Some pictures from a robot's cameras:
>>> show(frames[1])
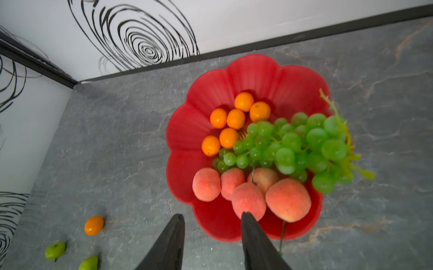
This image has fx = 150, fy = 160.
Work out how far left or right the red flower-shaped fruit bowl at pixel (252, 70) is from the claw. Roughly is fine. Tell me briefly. About 71 mm right.
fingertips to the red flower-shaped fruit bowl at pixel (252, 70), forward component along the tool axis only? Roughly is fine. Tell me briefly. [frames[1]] Something like 203 mm.
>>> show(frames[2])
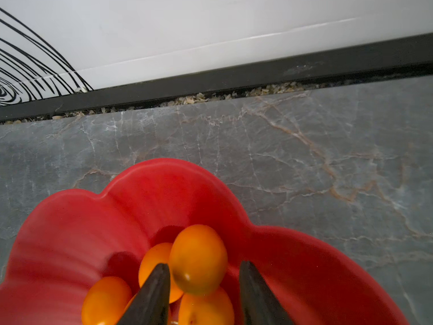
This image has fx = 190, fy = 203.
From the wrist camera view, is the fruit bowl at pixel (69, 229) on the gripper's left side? yes
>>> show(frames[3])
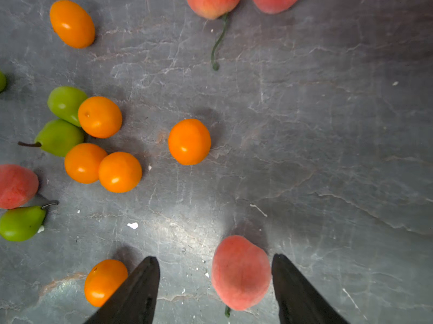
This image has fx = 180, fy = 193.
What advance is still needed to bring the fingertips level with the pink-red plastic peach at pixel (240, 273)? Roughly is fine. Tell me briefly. Something like 9 mm.
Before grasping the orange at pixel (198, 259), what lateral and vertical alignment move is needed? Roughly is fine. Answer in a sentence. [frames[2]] Move 1 mm left and 3 mm up.
